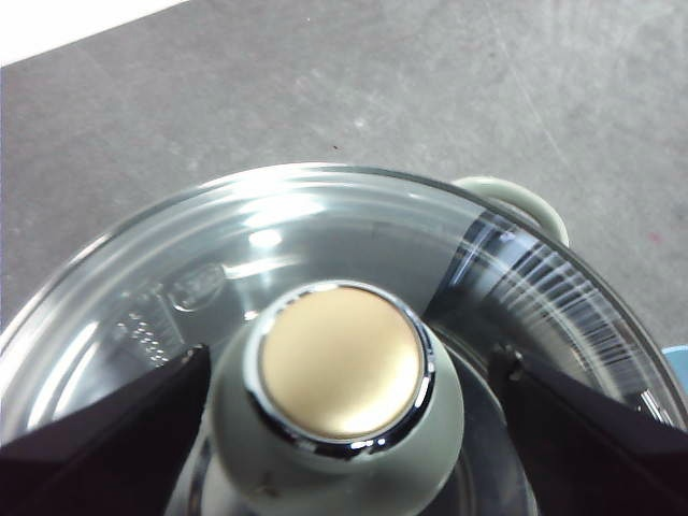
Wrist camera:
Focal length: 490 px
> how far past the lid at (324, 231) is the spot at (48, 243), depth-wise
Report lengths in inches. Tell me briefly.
It's 5.4 inches farther away.
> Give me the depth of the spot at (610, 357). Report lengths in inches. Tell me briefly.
Close to 7.7 inches.
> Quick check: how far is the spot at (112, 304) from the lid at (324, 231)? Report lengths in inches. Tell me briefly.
Looks like 3.7 inches.
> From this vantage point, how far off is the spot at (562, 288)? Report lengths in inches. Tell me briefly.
I'd say 8.4 inches.
